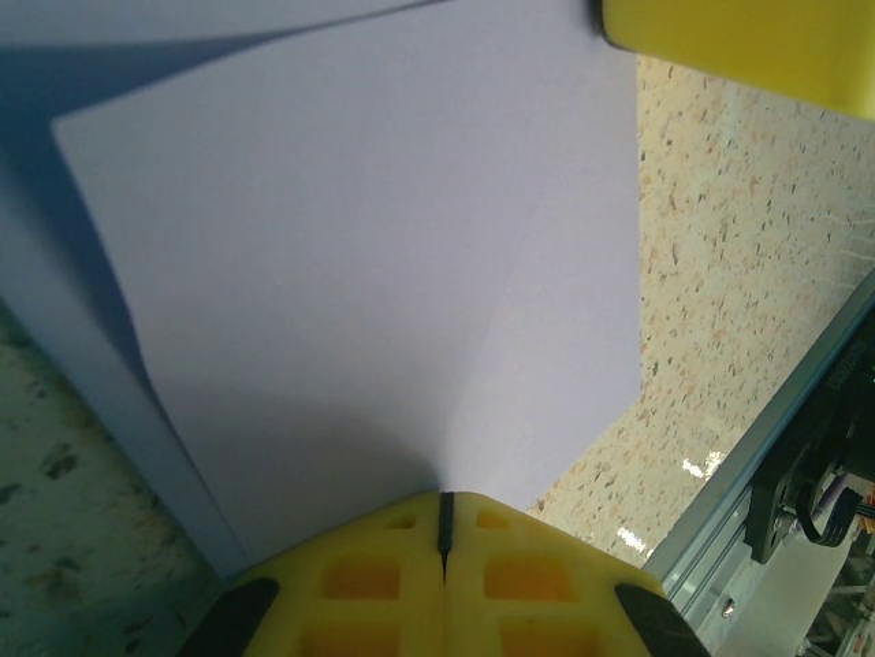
Input: Project the fingertip-to-yellow block located at (800,48) vector onto the approach axis: how long is it, in meters?
Output: 0.007 m.
Input: In the end effector frame, what up/down move lines me up with the paper located at (365,225), in meters?
Output: Up: 0.054 m.
Input: I need to point straight at the yellow block located at (800,48). How much left/right, how much up/down, in meters?
Output: Right: 0.043 m and up: 0.074 m.
Input: The paper located at (365,225) is to the right of the end effector, true?
Output: No.
